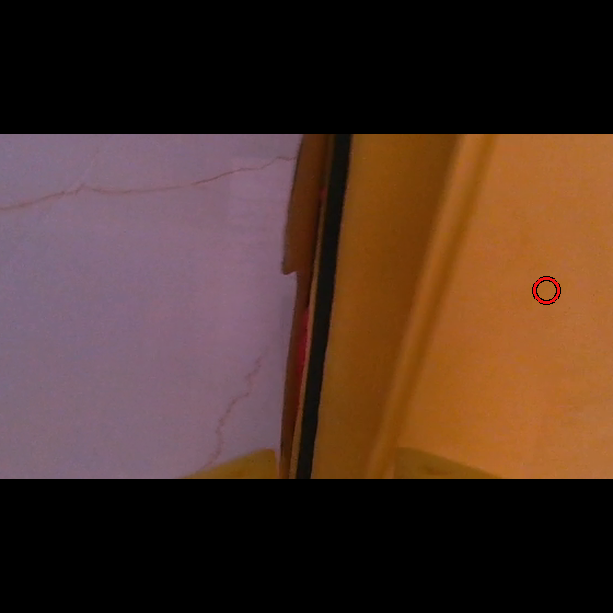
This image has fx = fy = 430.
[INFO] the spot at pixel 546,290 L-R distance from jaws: 6.2 cm to the right
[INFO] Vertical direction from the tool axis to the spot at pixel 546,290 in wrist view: up
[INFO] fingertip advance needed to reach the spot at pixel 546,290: 4.6 cm
